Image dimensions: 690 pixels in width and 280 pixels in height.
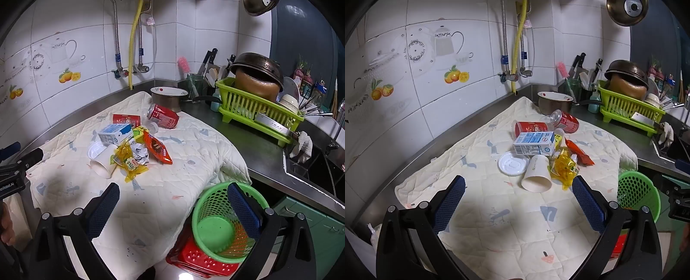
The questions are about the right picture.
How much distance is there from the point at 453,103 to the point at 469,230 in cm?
37.1

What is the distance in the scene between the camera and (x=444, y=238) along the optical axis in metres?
0.209

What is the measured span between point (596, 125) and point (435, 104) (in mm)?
680

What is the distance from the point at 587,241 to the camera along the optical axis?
0.197 metres

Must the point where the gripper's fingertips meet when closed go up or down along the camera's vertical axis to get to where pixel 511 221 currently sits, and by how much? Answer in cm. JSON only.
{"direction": "down", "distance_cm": 15.5}

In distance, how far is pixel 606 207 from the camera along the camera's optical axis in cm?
6.2

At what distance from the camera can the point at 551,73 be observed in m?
0.691

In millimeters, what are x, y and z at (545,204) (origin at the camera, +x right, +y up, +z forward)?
(64, -159, 295)

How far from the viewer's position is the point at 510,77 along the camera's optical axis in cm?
52.6

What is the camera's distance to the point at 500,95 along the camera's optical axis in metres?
0.581

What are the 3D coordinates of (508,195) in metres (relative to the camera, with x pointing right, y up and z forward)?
(-0.026, -0.146, 0.320)

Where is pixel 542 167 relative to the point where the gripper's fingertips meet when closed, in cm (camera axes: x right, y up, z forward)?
(6.0, -3.5, 18.7)

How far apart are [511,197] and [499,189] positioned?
0.137 ft

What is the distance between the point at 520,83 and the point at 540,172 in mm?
559

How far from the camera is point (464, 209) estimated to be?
0.927 ft

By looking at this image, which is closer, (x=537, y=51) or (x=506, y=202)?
(x=506, y=202)

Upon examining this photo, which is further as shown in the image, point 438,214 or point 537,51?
point 537,51

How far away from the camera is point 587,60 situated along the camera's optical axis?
2.277ft

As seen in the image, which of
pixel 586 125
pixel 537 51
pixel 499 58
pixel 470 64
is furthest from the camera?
pixel 537 51

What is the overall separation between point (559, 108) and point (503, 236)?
1.820ft

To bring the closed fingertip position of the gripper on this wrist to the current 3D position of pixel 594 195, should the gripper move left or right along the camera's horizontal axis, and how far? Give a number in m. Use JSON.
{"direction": "right", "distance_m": 0.052}

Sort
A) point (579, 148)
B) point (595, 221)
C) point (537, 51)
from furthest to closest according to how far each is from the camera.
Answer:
point (537, 51), point (579, 148), point (595, 221)

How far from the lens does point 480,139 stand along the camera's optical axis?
0.490m

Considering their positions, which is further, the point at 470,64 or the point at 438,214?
the point at 470,64

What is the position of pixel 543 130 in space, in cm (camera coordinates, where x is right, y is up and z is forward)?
(8.7, 3.1, 46.9)

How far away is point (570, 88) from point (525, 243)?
0.778 m

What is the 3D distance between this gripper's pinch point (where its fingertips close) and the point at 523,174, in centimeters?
25.3
